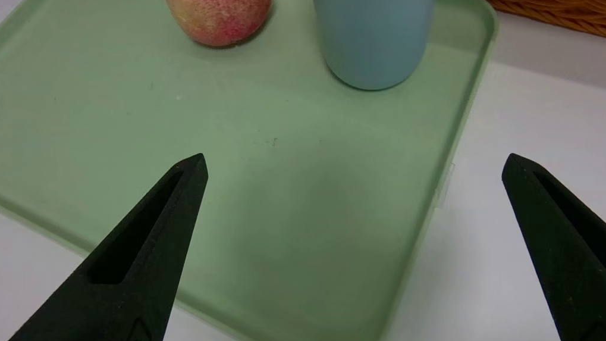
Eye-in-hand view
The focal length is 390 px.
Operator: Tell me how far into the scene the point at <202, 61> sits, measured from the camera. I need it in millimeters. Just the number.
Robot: 299
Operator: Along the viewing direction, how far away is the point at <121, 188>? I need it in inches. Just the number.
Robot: 10.3
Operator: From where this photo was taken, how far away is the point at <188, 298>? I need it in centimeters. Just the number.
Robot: 22.0
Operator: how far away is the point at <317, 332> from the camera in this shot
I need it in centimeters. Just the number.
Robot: 20.1
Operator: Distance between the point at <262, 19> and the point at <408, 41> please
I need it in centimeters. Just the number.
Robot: 11.8
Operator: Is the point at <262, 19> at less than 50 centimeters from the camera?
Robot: yep
